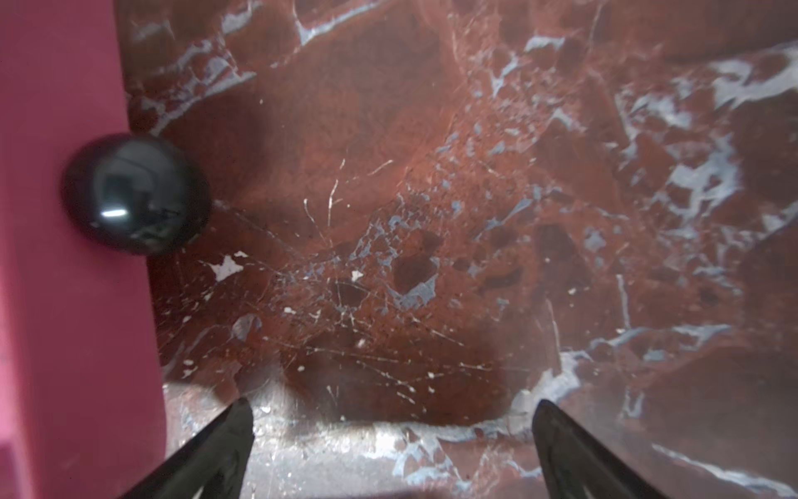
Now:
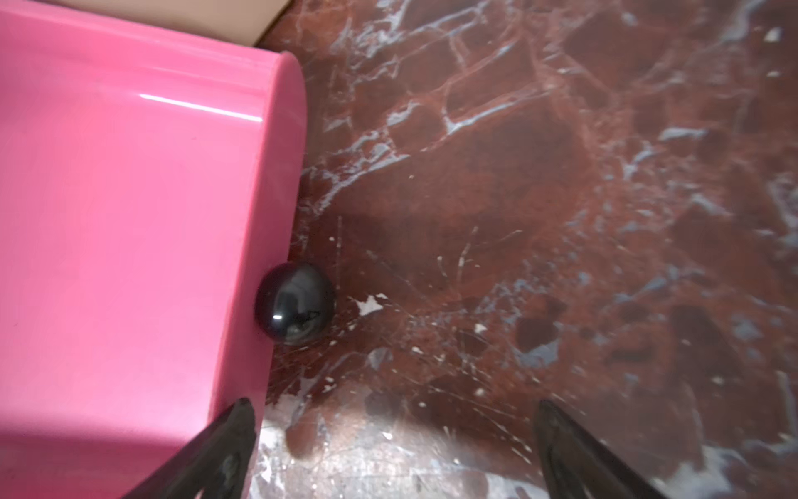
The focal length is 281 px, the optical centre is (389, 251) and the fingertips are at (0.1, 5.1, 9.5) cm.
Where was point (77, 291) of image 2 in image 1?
out of view
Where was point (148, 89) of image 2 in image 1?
out of view
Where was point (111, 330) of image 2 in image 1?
out of view
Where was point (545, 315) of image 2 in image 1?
[422, 252]
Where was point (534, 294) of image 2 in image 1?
[410, 231]
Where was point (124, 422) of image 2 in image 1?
out of view
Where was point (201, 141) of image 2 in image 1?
out of view
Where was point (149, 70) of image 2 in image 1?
out of view
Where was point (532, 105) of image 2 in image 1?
[397, 7]
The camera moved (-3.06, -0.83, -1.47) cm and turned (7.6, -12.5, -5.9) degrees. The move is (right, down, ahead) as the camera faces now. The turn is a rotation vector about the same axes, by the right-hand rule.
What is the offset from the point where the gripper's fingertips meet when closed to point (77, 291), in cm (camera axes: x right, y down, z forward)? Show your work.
In image 1: out of view, so can't triangulate
Depth by eye ≈ 13.4 cm
Right of the camera ≈ -15.0 cm
Down from the camera ≈ 1.7 cm
Offset = (right, down, depth) − fingertips = (-15.0, 1.7, 13.4) − (0.1, 5.1, 9.5) = (-15.1, -3.4, 3.9) cm
Between the fingers? no
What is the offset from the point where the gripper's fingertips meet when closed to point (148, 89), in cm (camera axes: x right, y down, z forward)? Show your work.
In image 1: out of view, so can't triangulate
Depth by eye ≈ 14.4 cm
Right of the camera ≈ -12.4 cm
Down from the camera ≈ -7.8 cm
Offset = (right, down, depth) − fingertips = (-12.4, -7.8, 14.4) − (0.1, 5.1, 9.5) = (-12.5, -12.9, 4.9) cm
Between the fingers? no
